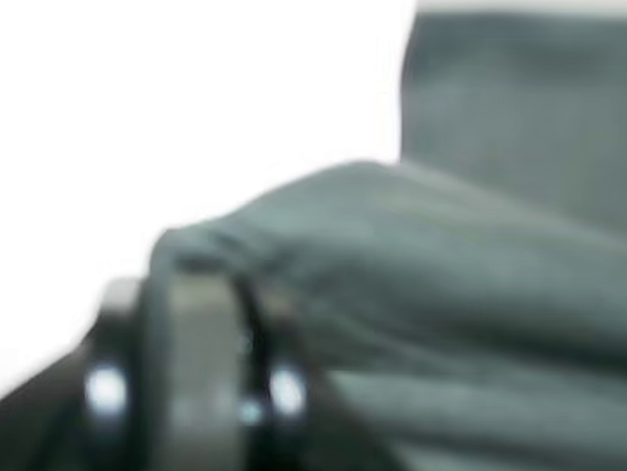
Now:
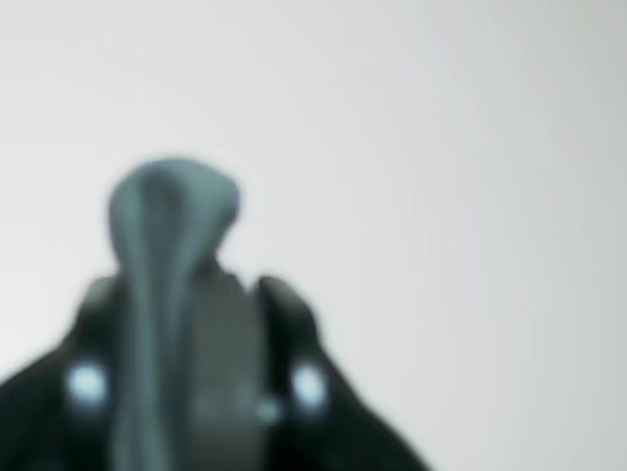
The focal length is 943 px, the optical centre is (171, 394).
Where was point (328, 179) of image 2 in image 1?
out of view
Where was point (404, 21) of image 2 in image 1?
out of view
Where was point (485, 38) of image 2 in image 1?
out of view
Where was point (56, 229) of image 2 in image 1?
out of view
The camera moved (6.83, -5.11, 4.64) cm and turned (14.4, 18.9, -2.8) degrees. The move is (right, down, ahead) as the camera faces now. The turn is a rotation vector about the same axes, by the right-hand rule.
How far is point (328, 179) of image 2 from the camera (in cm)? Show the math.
In image 1: out of view, so can't triangulate
Depth by eye ≈ 28.3 cm
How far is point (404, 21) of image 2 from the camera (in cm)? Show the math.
In image 1: out of view, so can't triangulate
Depth by eye ≈ 31.6 cm
